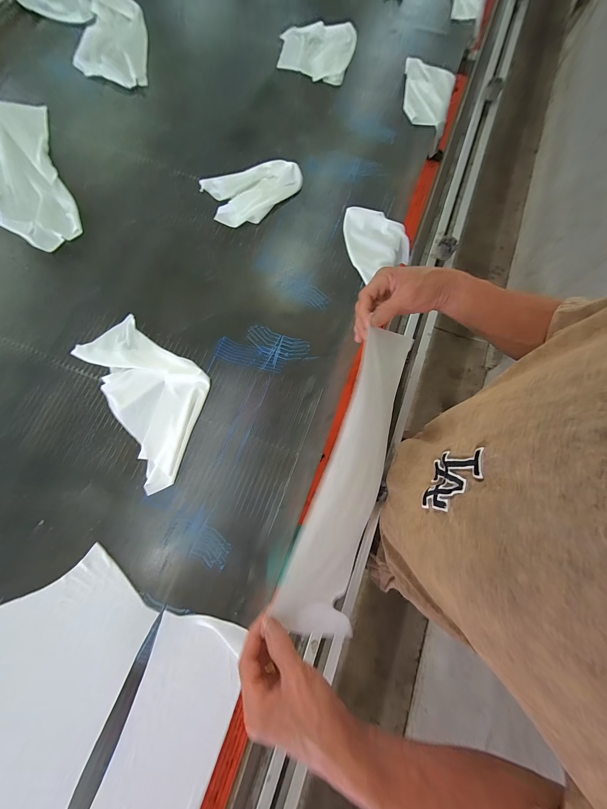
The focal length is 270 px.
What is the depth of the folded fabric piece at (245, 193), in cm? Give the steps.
Edges: (201, 191), (298, 165)
Physical size ≈ 22.3 cm
Size in the image = √((298 - 201)² + (191 - 165)²) = 100 px
Distance from the camera = focal length · physical size / size in the image = 270 · 22.3 / 100 = 60.2 cm
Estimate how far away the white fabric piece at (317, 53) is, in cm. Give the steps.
Edges: (279, 54), (353, 53)
Physical size ≈ 19.0 cm
Size in the image = √((353 - 279)² + (54 - 53)²) = 74 px
Distance from the camera = focal length · physical size / size in the image = 270 · 19.0 / 74 = 69.3 cm
